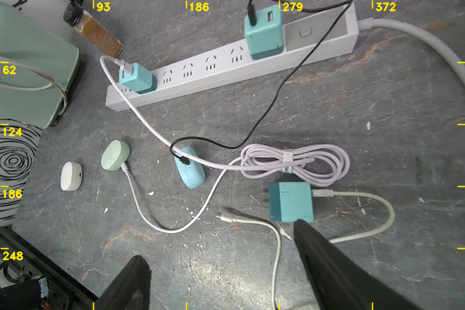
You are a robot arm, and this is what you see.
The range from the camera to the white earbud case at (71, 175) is 39.3cm.
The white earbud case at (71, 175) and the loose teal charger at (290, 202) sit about 44.4cm from each other.
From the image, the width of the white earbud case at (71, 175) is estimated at 4.9cm.
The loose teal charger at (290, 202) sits 21.0cm from the camera.
